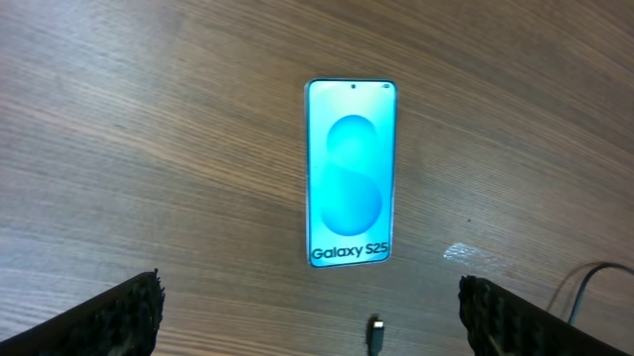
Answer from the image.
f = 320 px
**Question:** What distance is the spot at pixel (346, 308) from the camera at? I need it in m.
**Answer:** Close to 0.277 meters.

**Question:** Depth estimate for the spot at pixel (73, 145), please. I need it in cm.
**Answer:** It's about 20.7 centimeters away.

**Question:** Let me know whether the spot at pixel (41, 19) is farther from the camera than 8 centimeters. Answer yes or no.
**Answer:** Yes.

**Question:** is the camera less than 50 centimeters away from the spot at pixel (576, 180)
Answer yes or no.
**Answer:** Yes.

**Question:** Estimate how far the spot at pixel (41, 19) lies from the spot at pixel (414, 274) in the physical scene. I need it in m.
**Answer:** Somewhere around 0.325 meters.

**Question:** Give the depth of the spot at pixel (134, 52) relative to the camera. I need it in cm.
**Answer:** About 20.5 centimeters from the camera.

